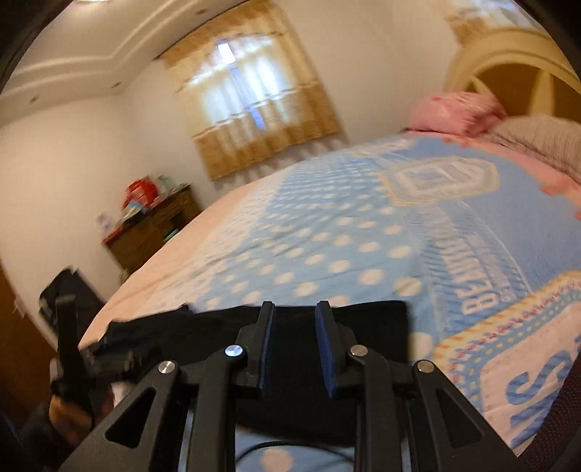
In this photo, of the point at x=254, y=371 and the point at x=433, y=353, the one closer to the camera is the point at x=254, y=371.
distance from the point at x=312, y=153 to the point at x=421, y=106 is roughly 139.1 centimeters
The distance between the lens and the point at x=312, y=153 is 221.0 centimeters.
The range from the camera to the point at x=469, y=237 is 24.7 centimeters.
Along the camera's viewing axis, the point at x=421, y=106 is 94.2 centimeters out.
As the crow flies, the point at x=469, y=237 to the point at x=433, y=353 is 18.8 centimeters.
In this image, the depth of the point at x=191, y=150 is roughly 233.8 centimeters.
